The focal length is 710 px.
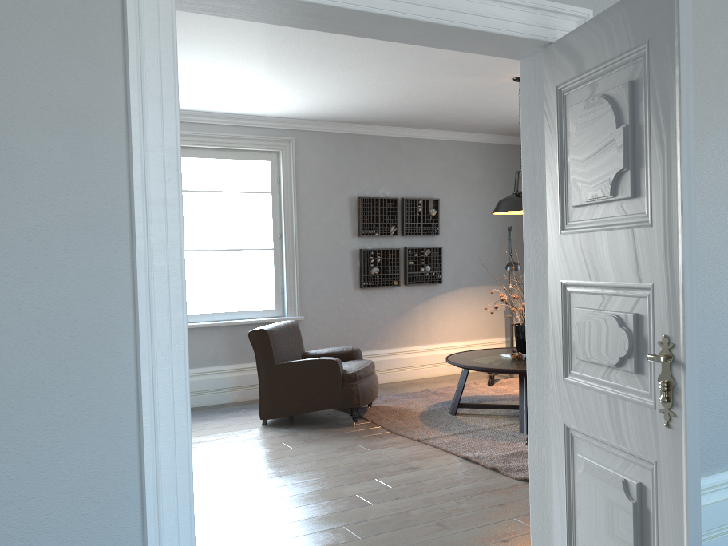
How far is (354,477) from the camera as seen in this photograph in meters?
4.27

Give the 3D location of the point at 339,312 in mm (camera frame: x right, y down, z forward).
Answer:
(-252, 411, 7351)

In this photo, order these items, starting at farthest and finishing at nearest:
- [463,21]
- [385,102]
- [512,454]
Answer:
[385,102] → [512,454] → [463,21]

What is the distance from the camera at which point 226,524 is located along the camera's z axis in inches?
141

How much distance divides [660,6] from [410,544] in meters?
2.43

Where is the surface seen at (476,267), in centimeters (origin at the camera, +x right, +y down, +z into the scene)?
(131, -7, 820)

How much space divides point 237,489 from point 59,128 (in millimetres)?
2845

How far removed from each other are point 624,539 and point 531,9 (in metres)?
1.78

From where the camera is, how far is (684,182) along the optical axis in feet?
6.10

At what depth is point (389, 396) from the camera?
6.60 meters

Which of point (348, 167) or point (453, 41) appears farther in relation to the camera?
point (348, 167)

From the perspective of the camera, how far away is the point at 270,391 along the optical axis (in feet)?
18.6

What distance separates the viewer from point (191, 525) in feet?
6.29

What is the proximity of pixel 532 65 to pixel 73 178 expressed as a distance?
5.67 feet

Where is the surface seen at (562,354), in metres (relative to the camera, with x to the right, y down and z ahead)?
(0.71, 0.29, 2.53)

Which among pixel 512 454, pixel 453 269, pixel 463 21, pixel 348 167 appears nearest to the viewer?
pixel 463 21

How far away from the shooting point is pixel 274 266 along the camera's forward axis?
7.05 meters

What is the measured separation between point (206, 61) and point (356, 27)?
297 cm

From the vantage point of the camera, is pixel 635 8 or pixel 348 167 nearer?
pixel 635 8

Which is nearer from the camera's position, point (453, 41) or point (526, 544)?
point (453, 41)

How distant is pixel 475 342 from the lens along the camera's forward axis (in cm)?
816

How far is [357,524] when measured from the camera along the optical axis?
3.51 m

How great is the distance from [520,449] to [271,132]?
394 centimetres
